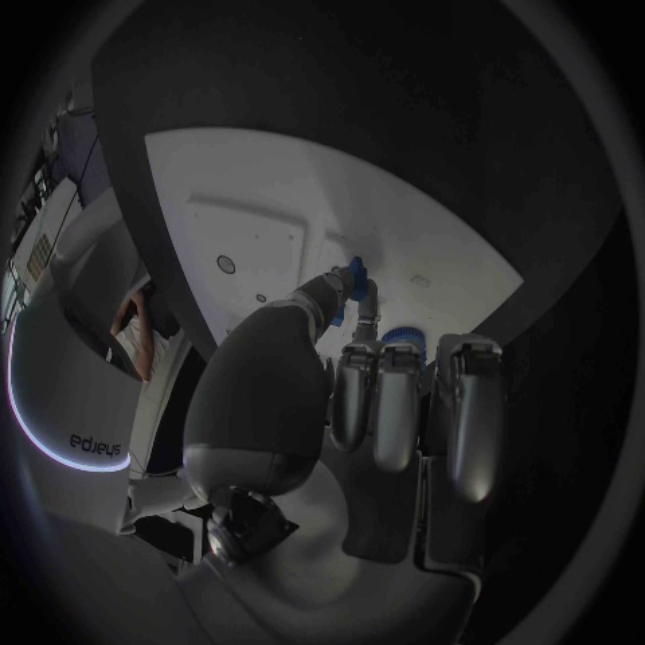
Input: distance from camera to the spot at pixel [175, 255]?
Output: roughly 18.8 cm
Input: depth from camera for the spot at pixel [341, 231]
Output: roughly 14.1 cm
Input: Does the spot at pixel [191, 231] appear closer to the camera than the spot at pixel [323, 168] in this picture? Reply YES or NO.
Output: NO
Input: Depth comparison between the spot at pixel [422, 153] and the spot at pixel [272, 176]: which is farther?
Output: the spot at pixel [272, 176]
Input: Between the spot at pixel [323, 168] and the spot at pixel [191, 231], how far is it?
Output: roughly 14.0 cm
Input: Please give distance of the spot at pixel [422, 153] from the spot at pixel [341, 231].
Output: roughly 7.9 cm
